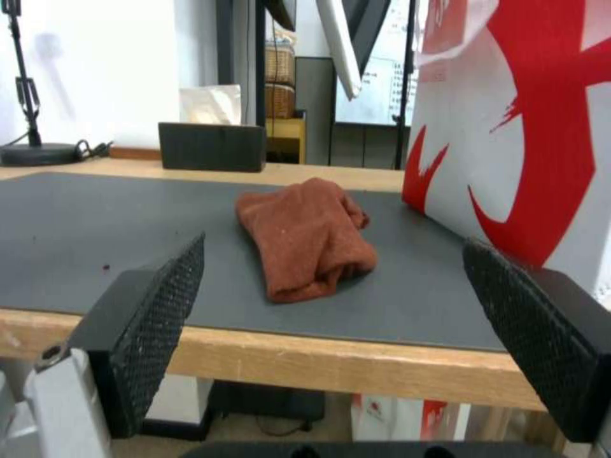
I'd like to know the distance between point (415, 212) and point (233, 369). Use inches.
14.0 in
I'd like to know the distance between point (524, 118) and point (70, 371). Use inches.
13.6 in
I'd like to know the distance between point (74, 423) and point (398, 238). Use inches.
13.3 in
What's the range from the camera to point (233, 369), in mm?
198 mm
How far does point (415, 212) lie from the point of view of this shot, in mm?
469 mm
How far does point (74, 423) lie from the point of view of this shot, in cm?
6.0 cm
